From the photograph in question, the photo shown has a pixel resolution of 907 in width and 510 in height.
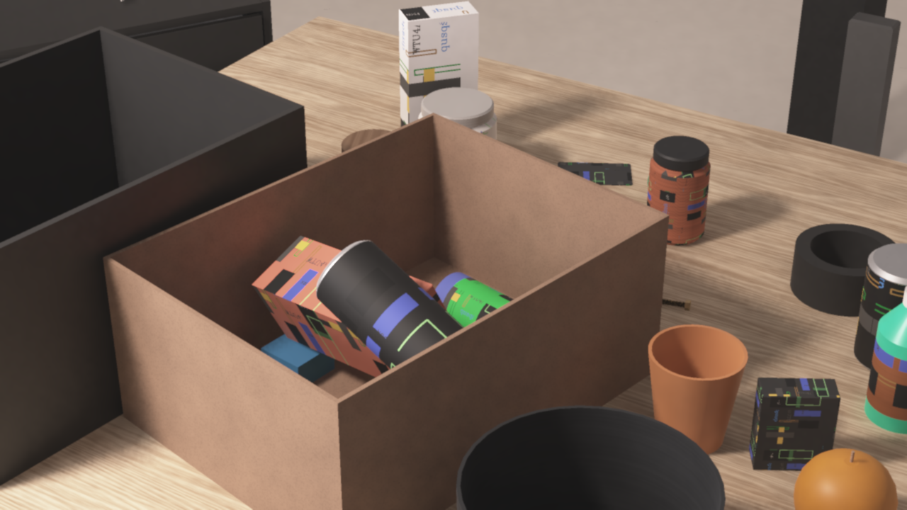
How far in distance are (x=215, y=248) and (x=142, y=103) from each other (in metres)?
0.286

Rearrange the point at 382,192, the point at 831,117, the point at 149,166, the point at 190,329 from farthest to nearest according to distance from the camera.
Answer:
the point at 831,117
the point at 149,166
the point at 382,192
the point at 190,329

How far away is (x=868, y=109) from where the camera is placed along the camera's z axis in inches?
111.70

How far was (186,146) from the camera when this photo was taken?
1635 millimetres

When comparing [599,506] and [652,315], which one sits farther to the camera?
[652,315]

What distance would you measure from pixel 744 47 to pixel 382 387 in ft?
9.055

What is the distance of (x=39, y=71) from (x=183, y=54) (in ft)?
2.559

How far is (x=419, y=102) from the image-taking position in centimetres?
181.9

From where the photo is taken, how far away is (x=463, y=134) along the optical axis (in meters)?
1.571

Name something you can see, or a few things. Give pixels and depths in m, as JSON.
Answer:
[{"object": "bolt", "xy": [678, 304], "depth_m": 1.595}]

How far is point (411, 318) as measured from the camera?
1.264 m

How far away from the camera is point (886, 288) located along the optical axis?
1.451 m

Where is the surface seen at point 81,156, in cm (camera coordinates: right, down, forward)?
(-39.9, -10.6, 169.1)

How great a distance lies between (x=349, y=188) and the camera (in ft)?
5.059

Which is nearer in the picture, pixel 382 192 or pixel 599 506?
pixel 599 506

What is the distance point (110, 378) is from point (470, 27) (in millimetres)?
619

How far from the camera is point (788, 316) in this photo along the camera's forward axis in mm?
1587

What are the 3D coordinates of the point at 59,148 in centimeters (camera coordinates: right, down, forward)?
(-41.6, -11.2, 166.4)
